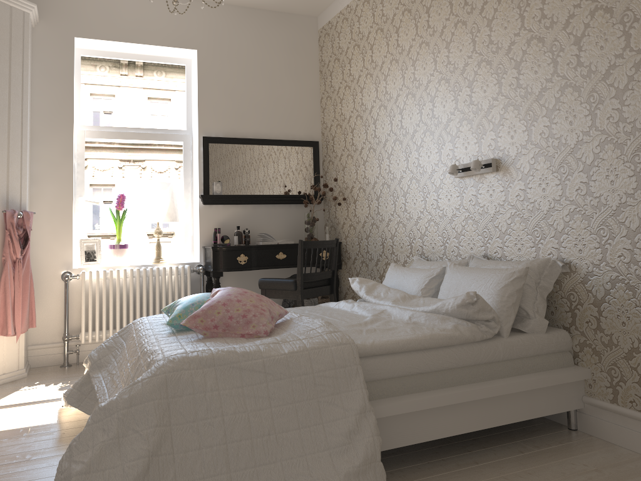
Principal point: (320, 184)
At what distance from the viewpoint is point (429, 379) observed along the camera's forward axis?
2151mm

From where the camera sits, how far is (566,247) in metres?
2.51

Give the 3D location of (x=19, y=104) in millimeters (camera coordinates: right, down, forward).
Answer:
(-2072, -550, 3805)

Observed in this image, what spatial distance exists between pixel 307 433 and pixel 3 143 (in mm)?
2987

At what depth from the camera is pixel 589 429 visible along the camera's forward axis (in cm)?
237

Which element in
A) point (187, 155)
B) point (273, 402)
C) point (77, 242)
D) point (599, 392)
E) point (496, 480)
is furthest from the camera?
point (187, 155)

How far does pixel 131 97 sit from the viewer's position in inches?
185

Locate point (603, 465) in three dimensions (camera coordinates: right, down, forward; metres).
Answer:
(1.06, 1.05, 2.07)

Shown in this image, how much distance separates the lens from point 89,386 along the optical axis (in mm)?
2673

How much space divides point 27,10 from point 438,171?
10.0 feet

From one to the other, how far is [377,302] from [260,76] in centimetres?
265

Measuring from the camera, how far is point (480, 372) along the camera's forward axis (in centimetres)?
225

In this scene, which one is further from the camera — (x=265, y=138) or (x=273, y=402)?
(x=265, y=138)

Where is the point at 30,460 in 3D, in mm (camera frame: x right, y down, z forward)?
(-1204, 1141, 2293)

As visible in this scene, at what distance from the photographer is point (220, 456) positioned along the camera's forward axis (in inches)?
66.2

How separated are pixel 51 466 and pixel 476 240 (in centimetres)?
229

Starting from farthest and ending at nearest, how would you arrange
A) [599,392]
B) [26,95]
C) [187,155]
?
[187,155] → [26,95] → [599,392]

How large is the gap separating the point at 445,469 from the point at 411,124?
219 cm

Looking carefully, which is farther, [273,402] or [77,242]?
[77,242]

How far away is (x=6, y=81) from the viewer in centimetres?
372

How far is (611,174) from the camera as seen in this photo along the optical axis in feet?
7.55

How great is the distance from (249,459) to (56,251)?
299cm

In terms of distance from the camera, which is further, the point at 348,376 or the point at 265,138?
the point at 265,138
